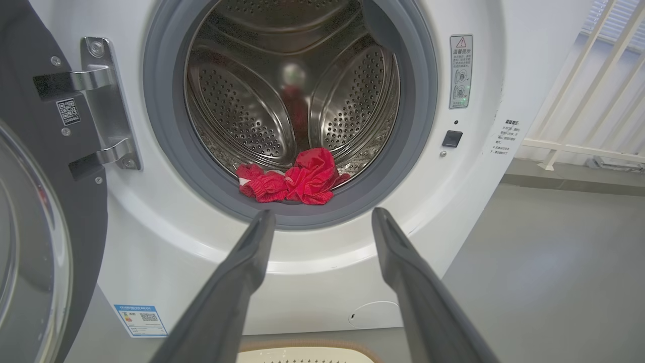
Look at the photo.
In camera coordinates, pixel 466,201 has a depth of 346 millimeters.
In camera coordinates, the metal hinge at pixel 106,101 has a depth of 235 millimeters.
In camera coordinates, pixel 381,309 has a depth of 463 millimeters.
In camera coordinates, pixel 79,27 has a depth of 206 millimeters.
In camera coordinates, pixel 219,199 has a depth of 322 millimeters.
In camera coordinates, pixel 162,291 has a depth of 373 millimeters.
